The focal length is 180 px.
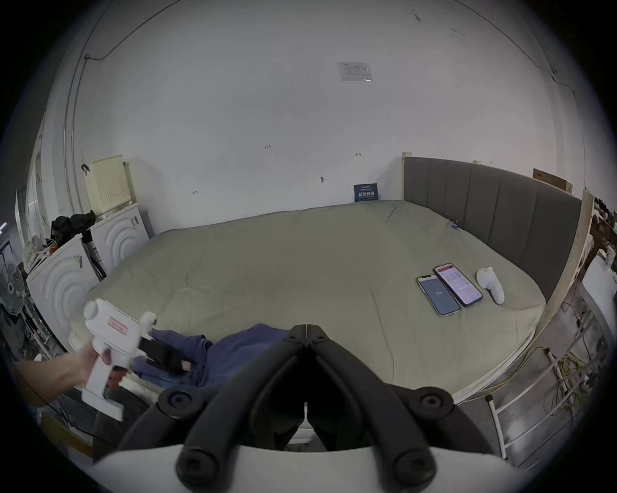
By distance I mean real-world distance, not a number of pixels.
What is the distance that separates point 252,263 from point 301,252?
18.2 cm

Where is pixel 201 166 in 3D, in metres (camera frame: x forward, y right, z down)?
(1.127, -0.797, -0.599)

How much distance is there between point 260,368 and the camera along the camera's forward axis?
64mm

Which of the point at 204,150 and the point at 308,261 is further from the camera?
the point at 204,150

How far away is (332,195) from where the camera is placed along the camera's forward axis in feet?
4.154

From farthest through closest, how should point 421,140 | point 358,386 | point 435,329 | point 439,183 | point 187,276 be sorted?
1. point 421,140
2. point 439,183
3. point 187,276
4. point 435,329
5. point 358,386

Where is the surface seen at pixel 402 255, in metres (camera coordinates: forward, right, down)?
(0.551, 0.309, 0.028)

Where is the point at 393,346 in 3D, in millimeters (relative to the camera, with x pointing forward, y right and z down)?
(297, 166, 193)

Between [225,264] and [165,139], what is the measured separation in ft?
4.192

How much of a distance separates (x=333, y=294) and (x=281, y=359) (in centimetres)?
39.4

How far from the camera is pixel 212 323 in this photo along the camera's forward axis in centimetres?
39.0

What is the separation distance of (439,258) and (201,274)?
82.7 centimetres

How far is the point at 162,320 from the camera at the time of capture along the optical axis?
1.285 feet

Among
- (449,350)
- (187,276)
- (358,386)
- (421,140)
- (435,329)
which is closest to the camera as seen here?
(358,386)

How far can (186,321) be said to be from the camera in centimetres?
39.4

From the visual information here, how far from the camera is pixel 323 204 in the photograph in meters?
1.296

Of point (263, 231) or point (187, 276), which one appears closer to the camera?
point (187, 276)

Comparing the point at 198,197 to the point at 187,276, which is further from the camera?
the point at 198,197

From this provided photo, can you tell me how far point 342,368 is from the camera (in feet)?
0.209

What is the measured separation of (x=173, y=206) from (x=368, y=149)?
1.603 meters

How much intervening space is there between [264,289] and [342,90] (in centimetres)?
130.0

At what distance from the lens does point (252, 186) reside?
1.217 metres

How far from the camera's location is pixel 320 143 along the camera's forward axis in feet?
3.614
